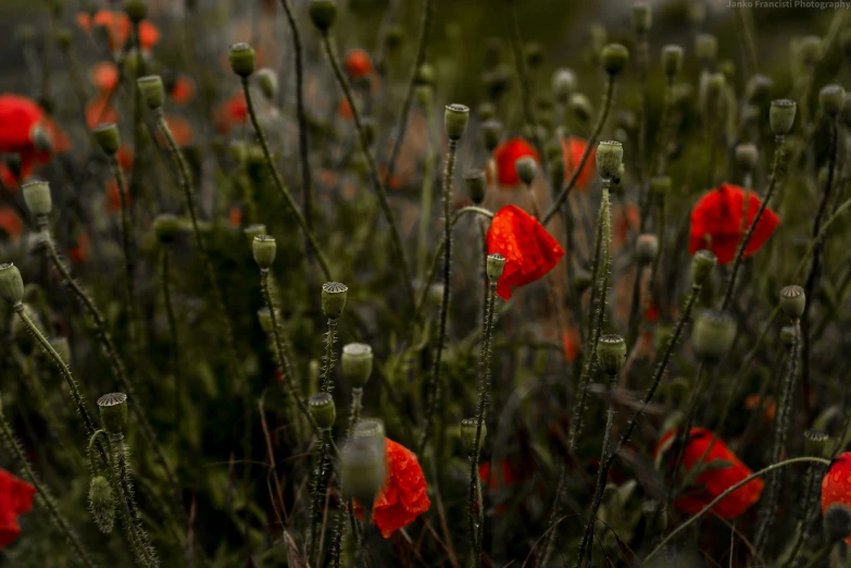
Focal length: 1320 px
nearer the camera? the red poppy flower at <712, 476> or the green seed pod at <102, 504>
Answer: the green seed pod
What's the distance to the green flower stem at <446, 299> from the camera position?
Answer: 52.2 cm
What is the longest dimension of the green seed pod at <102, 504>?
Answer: 2.1 cm
